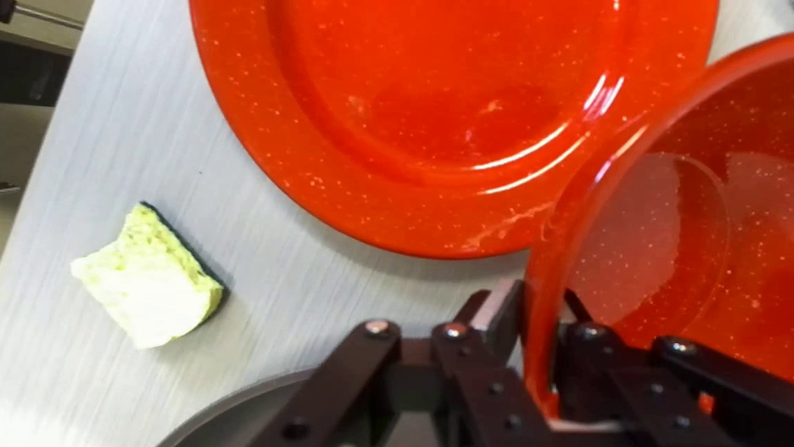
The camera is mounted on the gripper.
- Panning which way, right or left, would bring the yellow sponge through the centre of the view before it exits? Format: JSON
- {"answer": "left"}
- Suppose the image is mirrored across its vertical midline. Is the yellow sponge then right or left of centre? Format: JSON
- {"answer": "right"}
